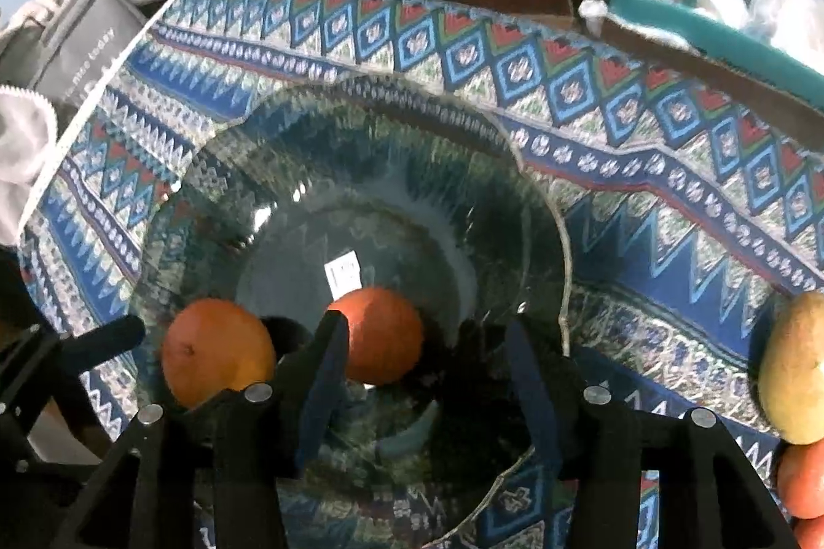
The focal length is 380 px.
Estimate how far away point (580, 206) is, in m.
0.183
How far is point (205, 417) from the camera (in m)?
0.069
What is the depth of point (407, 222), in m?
0.206
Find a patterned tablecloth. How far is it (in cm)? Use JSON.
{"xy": [656, 212], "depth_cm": 15.2}
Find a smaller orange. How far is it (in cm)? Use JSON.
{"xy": [381, 335], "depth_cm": 15.5}
